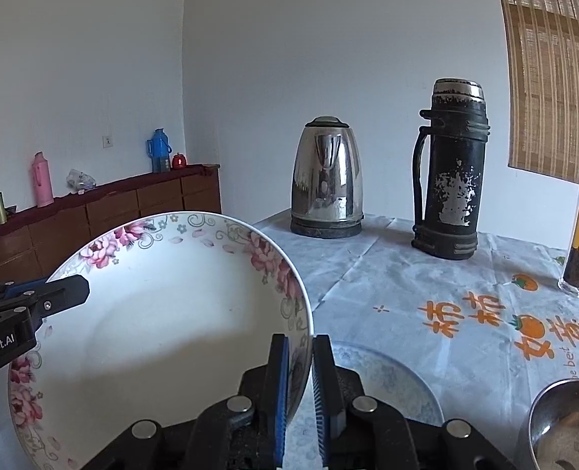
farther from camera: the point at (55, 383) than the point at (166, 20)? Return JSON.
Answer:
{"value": false}
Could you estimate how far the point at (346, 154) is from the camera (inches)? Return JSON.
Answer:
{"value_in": 23.9}
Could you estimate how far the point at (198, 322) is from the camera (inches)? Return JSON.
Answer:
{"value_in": 6.2}
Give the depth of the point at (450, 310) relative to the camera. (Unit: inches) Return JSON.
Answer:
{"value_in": 14.0}
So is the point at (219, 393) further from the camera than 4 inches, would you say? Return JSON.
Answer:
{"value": true}
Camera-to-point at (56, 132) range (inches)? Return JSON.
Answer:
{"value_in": 66.6}
